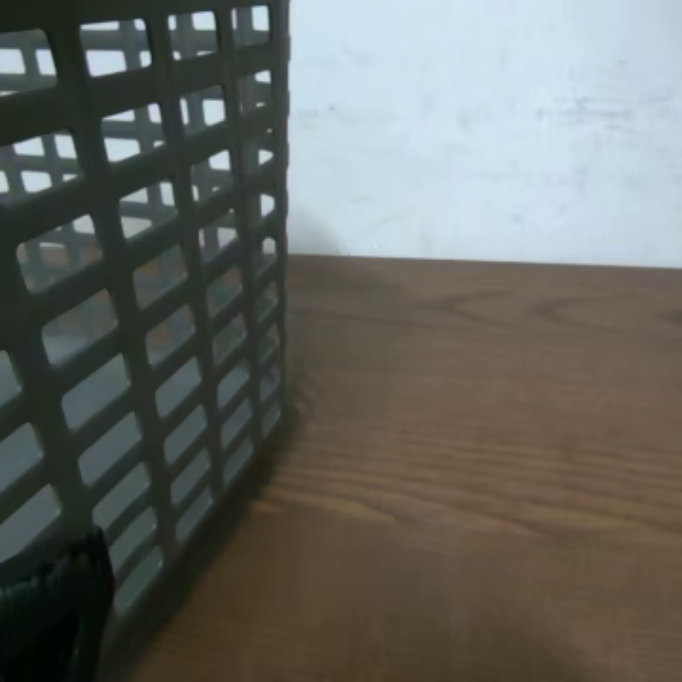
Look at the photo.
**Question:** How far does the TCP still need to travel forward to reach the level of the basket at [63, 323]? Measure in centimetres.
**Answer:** 8 cm

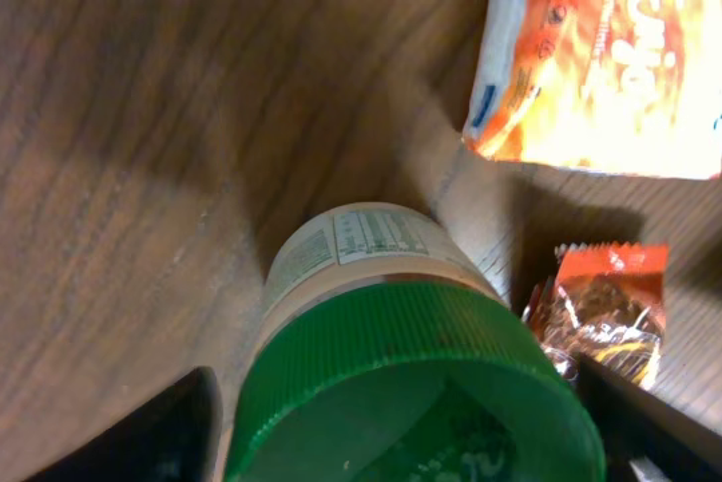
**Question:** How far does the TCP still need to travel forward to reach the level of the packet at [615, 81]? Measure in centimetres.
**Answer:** 4 cm

